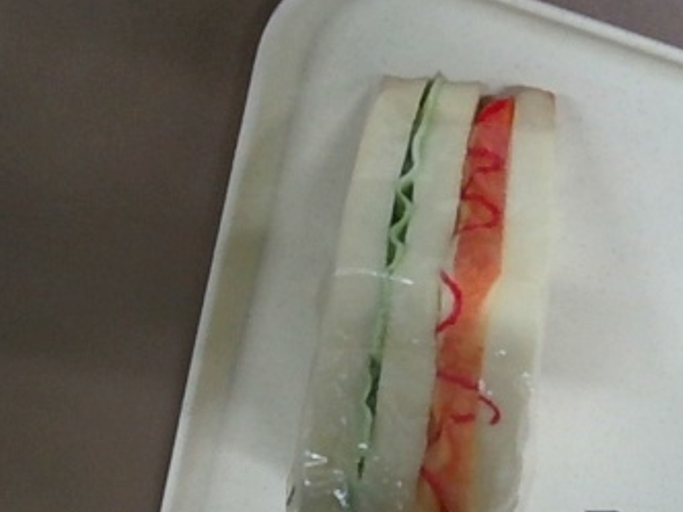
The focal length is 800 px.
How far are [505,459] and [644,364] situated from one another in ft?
0.301

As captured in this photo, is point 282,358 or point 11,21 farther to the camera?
point 282,358

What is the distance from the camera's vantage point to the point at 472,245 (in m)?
0.183

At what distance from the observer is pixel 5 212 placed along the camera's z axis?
0.255 meters

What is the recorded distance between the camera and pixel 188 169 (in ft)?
0.785

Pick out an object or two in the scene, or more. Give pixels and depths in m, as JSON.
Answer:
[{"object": "sandwich", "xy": [420, 414], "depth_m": 0.170}]

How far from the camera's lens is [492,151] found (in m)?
0.196

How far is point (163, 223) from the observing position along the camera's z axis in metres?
0.247

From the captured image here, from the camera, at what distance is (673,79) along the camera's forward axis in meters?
0.204

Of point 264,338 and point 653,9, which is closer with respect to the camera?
point 653,9

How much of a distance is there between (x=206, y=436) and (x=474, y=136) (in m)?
0.138

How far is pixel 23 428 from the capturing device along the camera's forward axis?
28.6 centimetres

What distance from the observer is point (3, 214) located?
25.5cm

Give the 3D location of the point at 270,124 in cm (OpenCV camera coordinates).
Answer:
(-1.9, -3.7, 22.7)

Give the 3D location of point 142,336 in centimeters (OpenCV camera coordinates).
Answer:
(-6.1, 2.5, 26.4)

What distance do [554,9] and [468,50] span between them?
0.025 metres

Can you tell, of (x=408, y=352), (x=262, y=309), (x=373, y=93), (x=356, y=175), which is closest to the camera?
(x=408, y=352)

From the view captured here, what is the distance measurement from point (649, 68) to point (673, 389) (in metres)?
0.101
